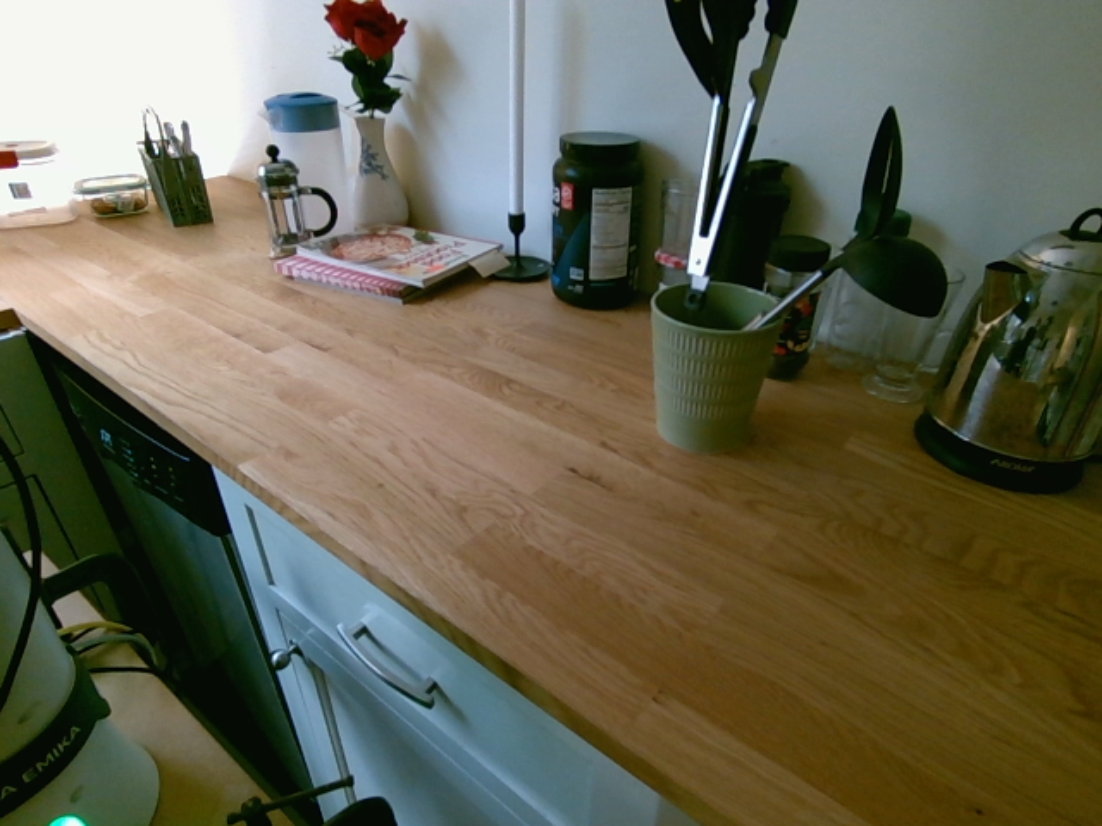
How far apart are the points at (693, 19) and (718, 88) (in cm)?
6.0
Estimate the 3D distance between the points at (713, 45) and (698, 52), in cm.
1.5
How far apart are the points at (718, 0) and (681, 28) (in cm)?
3.9
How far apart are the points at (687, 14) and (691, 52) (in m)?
0.031
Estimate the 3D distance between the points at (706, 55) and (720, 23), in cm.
3.4
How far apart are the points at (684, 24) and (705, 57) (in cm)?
3.1
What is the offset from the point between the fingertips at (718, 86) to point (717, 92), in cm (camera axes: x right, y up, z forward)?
-0.3, -0.8, -0.8
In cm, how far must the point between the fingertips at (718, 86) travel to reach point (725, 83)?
1.3
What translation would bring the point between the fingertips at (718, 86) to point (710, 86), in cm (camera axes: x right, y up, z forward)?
-0.9, -0.4, -0.9
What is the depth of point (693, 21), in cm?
51.7
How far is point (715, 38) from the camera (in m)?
0.520
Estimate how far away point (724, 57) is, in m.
0.531
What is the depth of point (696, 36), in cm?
52.7
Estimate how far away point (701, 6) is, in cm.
50.4
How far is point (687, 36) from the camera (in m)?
0.530
